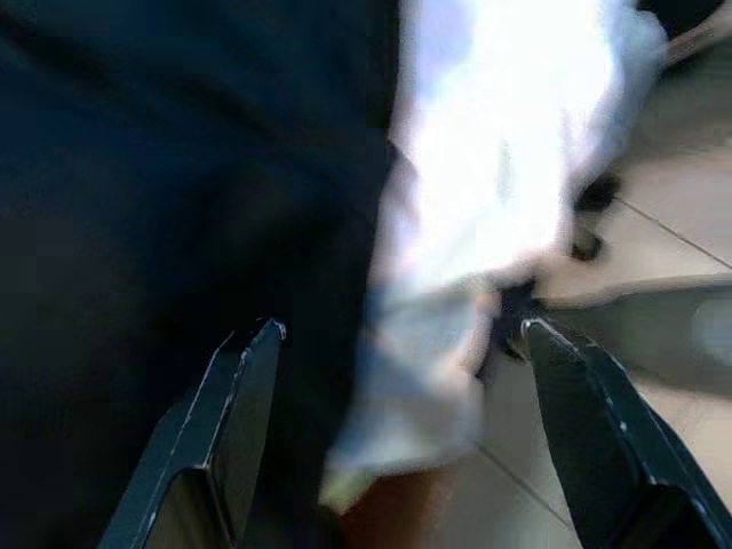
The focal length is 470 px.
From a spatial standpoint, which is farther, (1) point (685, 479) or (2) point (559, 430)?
(2) point (559, 430)

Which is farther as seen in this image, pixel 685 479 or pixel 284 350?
pixel 284 350

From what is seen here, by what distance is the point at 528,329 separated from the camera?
0.357 feet

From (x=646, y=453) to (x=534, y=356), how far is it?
0.039 meters

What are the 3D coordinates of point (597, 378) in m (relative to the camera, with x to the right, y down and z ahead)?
(0.041, 0.019, 0.081)

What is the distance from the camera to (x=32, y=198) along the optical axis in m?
0.091

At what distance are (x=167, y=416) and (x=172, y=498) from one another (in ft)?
0.045

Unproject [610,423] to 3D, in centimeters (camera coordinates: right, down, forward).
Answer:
(3.9, 2.5, 7.4)

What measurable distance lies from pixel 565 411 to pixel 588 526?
0.065 ft

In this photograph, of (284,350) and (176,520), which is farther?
(284,350)

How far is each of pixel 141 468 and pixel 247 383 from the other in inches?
0.86

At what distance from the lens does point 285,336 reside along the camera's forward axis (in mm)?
117

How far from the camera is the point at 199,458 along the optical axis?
0.222ft

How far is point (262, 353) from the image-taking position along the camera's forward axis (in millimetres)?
92

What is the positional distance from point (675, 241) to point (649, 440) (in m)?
0.952

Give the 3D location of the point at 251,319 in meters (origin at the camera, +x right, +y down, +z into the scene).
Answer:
(-0.027, 0.012, 0.111)

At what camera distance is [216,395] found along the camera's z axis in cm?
7.7

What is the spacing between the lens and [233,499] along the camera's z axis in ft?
0.248

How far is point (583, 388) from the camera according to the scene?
8.3 cm

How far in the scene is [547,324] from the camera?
104mm
